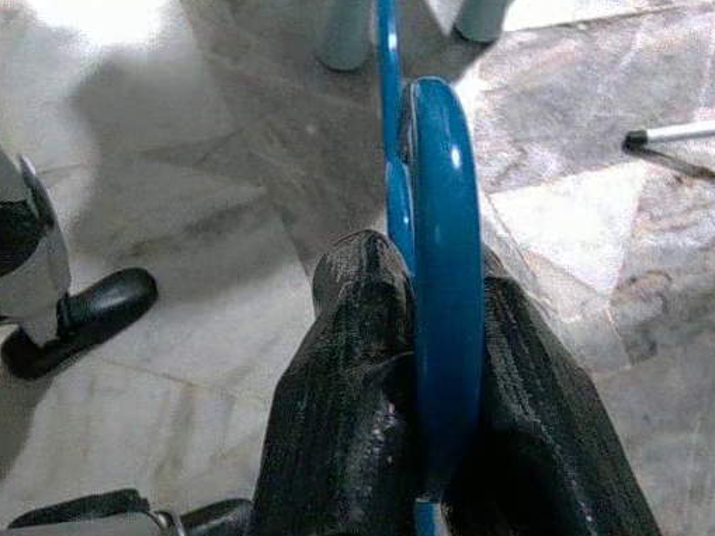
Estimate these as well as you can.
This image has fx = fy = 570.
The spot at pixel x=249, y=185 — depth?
816 mm
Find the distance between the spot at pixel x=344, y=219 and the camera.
817 mm
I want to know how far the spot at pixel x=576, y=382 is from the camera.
62 mm
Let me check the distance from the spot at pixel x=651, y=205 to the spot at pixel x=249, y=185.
635 mm
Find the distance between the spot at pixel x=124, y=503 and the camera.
355 mm
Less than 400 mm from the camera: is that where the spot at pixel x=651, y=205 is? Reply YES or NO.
NO
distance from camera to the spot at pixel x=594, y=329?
815 mm
